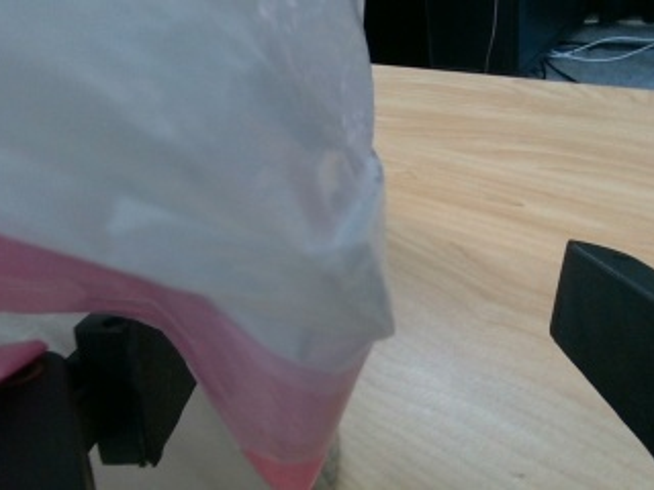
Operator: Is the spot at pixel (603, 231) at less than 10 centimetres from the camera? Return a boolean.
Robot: False
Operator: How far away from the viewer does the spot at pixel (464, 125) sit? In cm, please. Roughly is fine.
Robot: 42 centimetres.
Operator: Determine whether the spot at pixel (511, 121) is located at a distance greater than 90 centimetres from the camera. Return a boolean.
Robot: False
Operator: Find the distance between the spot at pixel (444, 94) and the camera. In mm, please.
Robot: 475 millimetres.
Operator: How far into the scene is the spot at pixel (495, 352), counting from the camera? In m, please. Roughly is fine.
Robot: 0.24 metres.
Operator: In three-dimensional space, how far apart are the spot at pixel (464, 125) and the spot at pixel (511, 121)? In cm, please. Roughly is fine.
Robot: 4 centimetres.
